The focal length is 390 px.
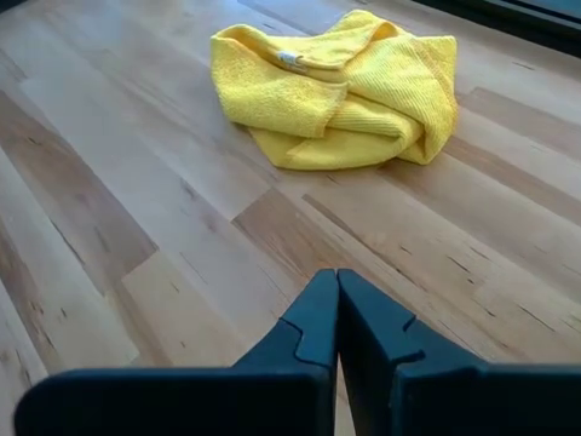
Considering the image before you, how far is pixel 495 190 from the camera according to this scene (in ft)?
0.782

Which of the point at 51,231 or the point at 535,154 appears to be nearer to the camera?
the point at 535,154

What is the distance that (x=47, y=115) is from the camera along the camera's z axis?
1.164ft

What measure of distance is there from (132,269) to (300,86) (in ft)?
0.553

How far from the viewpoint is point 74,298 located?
0.243 m

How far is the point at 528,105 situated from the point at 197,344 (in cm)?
27.1

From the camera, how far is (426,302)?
0.678 ft

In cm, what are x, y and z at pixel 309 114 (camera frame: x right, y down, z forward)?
(1.3, -6.9, 26.1)

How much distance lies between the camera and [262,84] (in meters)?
0.299

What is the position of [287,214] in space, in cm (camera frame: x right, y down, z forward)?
(-0.2, -0.2, 25.3)

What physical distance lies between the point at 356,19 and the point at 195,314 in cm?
27.1

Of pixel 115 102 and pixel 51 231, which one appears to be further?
pixel 115 102

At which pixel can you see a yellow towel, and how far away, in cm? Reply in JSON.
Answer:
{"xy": [338, 102], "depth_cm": 26.0}

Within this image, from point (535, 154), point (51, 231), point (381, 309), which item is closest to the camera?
point (381, 309)

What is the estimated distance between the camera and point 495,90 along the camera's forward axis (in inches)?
11.26

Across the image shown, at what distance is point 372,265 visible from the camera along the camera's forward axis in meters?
0.224

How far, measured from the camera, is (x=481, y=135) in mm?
265

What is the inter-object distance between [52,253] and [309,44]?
24.7 centimetres
